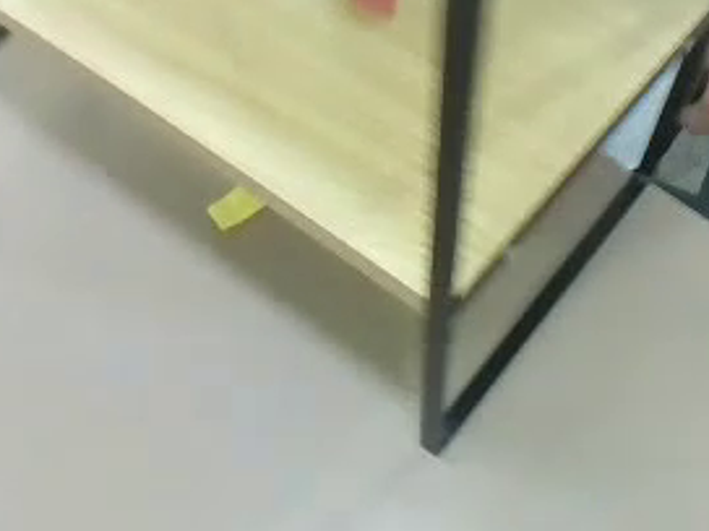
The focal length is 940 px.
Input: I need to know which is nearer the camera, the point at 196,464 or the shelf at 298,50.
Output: The shelf at 298,50.
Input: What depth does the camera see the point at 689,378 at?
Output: ~470mm.
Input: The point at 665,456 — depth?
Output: ~450mm.
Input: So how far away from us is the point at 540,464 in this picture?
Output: ~452mm.
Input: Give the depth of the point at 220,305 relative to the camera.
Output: ~501mm.
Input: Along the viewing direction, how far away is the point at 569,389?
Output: ~470mm.
